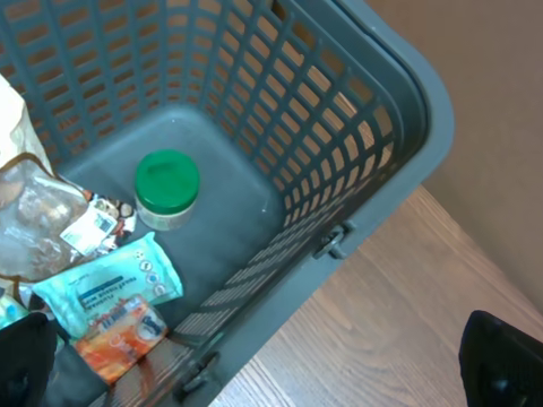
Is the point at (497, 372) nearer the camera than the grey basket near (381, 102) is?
yes
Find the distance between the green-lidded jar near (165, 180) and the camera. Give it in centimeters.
About 37.2cm.
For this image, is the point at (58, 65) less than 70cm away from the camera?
yes
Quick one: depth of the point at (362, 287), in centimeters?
Roughly 51.4cm.
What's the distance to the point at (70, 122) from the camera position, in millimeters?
The point at (70, 122) sits about 376mm away.
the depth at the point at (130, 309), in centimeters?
Depth: 35.2cm.
